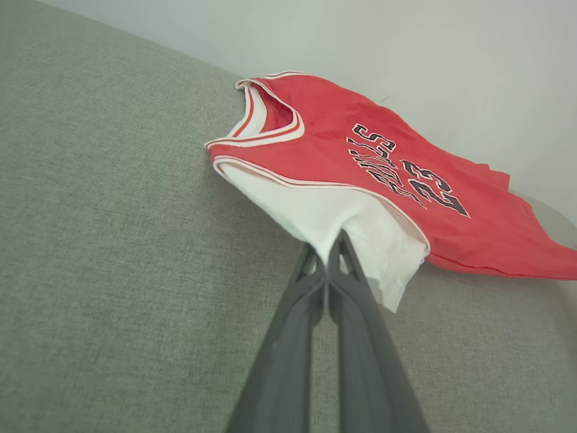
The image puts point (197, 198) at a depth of 218mm.
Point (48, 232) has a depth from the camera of 173mm.
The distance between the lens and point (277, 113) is 335mm.
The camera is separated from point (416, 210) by 281mm.
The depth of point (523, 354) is 233mm.
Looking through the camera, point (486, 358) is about 217mm away.
